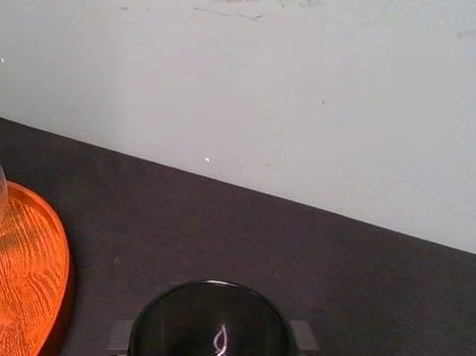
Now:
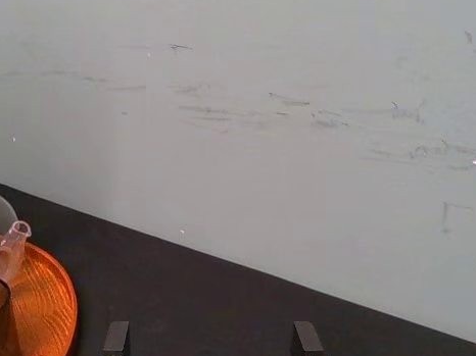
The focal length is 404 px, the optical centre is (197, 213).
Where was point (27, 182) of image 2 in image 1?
[25, 112]
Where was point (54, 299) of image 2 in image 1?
[45, 253]
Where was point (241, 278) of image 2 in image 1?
[284, 217]
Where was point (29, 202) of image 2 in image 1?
[30, 136]
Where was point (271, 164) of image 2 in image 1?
[323, 59]
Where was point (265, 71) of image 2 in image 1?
out of view
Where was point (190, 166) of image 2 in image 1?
[212, 73]
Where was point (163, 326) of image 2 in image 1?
[183, 285]
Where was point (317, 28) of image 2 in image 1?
out of view
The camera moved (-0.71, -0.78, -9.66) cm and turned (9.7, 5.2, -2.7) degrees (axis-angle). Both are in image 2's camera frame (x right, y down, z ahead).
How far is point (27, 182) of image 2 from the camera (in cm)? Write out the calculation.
Match in image 1: (25, 112)
Lens distortion: small
With the camera's turn undone = (25, 112) rotated by (-9.7, -5.2, 2.7) degrees = (-11, 171)
Parallax in x = -11 - 27 = -38 px
Pixels from centre = -11 - 197 = -208 px
Depth = (focal length * move right - pixels from centre * move ahead) / parallax = (404 * (-0.71) - (-208) * (-9.66)) / (-38) = (-286.84 - 2009.28) / (-38) = -2296.12 / (-38) = 60.4 cm
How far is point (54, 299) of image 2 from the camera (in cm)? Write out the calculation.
Match in image 1: (45, 253)
Lens distortion: small
With the camera's turn undone = (45, 253) rotated by (-9.7, -5.2, 2.7) degrees = (-8, 318)
Parallax in x = -8 - 54 = -62 px
Pixels from centre = -8 - 197 = -205 px
Depth = (focal length * move right - pixels from centre * move ahead) / parallax = (404 * (-0.71) - (-205) * (-9.66)) / (-62) = (-286.84 - 1980.3) / (-62) = -2267.14 / (-62) = 36.6 cm
